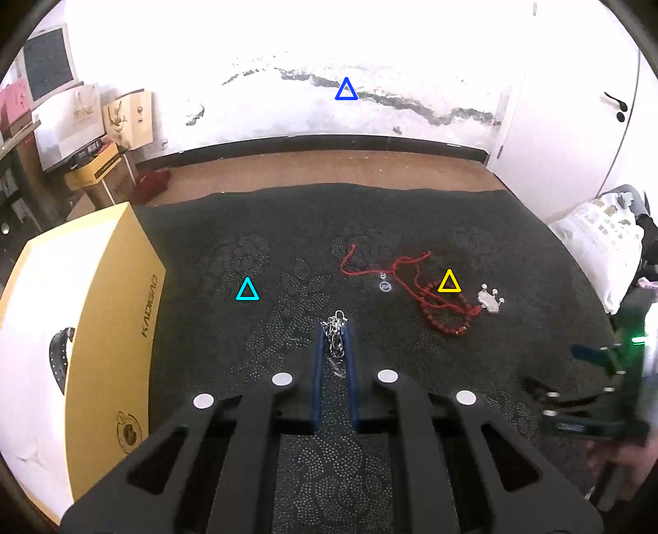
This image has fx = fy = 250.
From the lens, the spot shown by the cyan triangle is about two hundred fifty-eight millimetres away.
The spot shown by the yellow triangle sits two hundred seventy-six millimetres from the camera.
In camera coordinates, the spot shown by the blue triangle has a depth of one thousand one hundred forty-seven millimetres.
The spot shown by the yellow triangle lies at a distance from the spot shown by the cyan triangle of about two hundred thirty millimetres.
